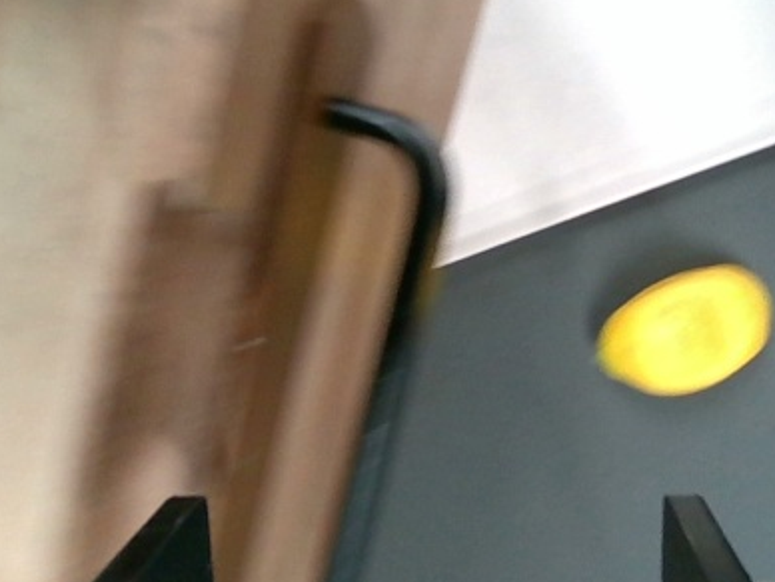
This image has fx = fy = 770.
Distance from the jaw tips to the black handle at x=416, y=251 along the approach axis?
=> 1.8 cm
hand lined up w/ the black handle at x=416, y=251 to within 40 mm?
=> no
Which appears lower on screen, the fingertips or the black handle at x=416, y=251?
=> the fingertips
